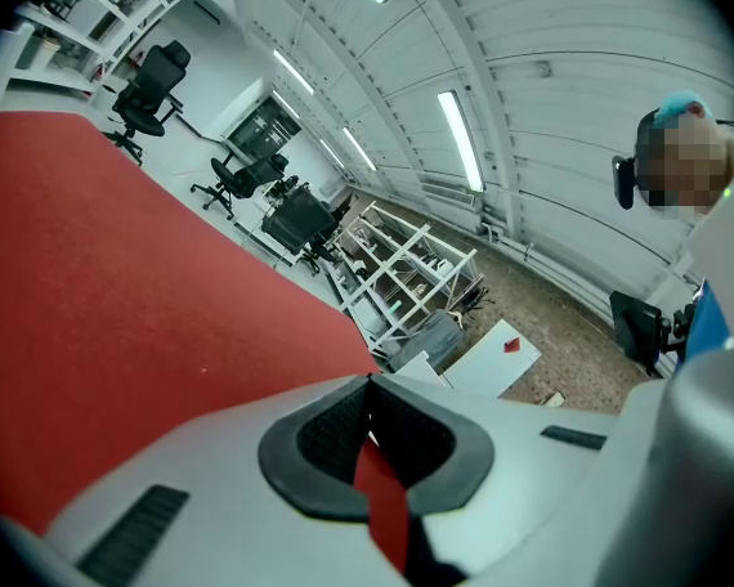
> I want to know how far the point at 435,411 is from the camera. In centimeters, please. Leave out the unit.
7.0
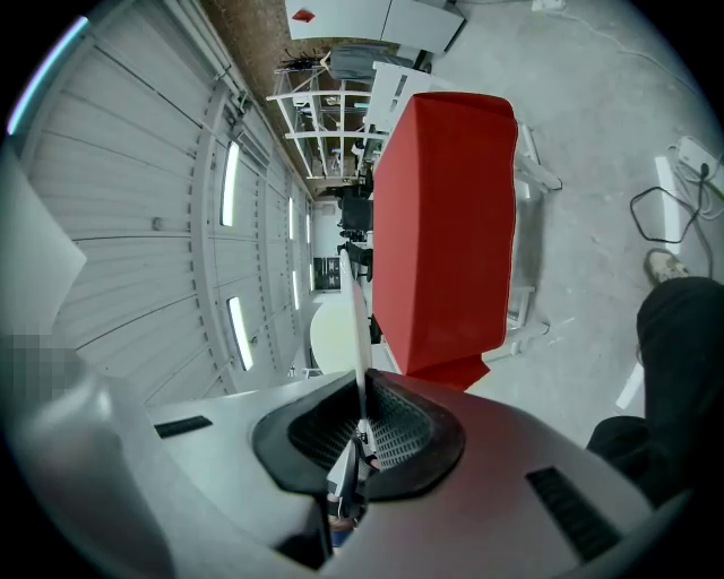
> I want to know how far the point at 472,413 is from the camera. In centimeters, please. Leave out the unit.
5.7
